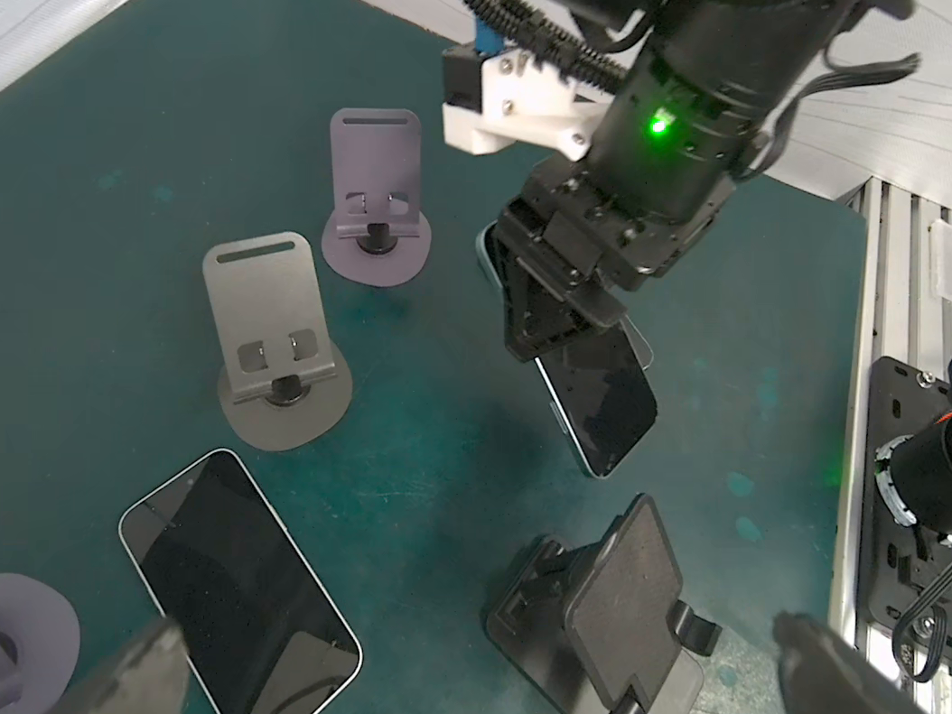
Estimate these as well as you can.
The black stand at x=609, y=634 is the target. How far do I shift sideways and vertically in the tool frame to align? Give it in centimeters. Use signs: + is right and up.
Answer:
(5.5, -14.5)
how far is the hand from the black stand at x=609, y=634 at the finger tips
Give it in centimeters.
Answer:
19.1
